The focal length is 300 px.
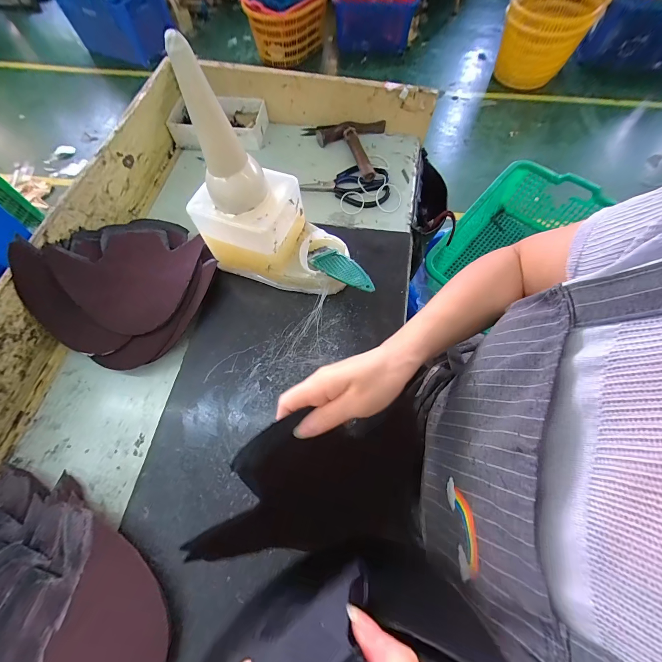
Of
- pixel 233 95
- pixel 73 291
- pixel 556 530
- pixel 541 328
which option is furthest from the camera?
pixel 233 95

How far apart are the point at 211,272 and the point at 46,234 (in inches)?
8.76

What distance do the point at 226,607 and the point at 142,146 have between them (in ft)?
2.332

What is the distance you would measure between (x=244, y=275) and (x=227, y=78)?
452 millimetres

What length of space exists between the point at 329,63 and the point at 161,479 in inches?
109.90

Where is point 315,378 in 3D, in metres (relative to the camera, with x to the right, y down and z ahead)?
(-0.013, 0.039, 0.245)

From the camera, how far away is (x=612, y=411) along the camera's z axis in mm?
166

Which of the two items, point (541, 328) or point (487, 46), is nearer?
point (541, 328)

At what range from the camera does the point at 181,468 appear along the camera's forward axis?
362 millimetres

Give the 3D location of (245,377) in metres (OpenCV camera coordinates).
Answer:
(-0.117, 0.063, 0.405)

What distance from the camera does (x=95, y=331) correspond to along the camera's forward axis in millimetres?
418

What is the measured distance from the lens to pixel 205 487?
353 mm

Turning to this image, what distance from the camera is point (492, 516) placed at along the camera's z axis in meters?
0.197

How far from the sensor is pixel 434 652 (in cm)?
14.7

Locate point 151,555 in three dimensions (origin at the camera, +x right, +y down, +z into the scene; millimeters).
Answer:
(-196, 245, 325)

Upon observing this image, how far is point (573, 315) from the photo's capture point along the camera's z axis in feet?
0.642

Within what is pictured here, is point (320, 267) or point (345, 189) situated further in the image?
point (345, 189)

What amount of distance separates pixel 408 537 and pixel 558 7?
2257 mm

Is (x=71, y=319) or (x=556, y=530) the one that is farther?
(x=71, y=319)

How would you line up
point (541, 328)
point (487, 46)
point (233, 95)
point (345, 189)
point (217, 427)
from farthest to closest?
1. point (487, 46)
2. point (233, 95)
3. point (345, 189)
4. point (217, 427)
5. point (541, 328)

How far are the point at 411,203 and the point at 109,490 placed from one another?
2.118 feet

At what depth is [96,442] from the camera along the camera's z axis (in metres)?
0.403

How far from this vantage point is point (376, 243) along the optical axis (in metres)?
0.484
